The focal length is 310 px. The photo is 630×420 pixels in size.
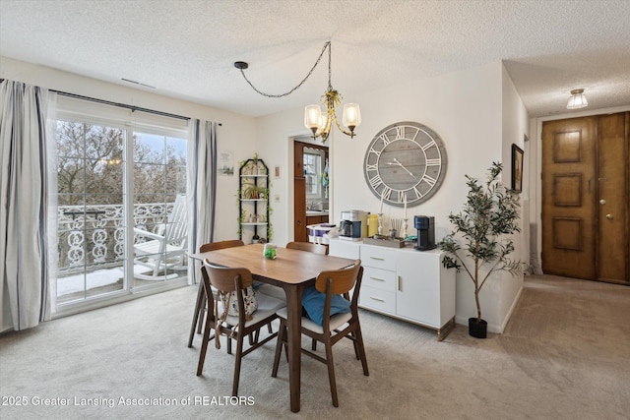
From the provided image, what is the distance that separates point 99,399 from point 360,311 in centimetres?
238

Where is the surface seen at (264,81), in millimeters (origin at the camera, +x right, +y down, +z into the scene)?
(-560, -1424, 3416)

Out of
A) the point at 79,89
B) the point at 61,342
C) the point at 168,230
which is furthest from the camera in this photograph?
the point at 168,230

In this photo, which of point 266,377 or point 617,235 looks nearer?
point 266,377

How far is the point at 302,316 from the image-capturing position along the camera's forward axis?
83.5 inches

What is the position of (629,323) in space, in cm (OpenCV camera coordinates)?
(312, 112, 307)

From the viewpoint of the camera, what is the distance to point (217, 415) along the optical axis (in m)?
1.83

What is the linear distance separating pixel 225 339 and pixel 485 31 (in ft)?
10.8

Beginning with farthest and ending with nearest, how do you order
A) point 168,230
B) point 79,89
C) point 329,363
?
1. point 168,230
2. point 79,89
3. point 329,363

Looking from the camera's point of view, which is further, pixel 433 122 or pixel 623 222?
pixel 623 222

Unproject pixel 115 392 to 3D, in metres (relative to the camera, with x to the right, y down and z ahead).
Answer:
(-1.31, 1.20, 2.04)

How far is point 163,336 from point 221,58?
8.54 feet

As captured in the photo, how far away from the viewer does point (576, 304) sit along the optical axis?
3582mm

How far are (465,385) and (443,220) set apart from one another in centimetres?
157

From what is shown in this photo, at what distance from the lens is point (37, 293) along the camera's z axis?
117 inches

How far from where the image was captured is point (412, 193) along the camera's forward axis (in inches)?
133

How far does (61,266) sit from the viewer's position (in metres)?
3.33

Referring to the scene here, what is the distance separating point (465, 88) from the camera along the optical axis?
305cm

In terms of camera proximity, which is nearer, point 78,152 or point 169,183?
point 78,152

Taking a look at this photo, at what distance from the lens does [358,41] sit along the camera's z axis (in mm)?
2525

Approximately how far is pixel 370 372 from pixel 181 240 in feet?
10.5

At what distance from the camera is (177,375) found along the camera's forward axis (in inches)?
87.7

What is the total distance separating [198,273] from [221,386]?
2.41m
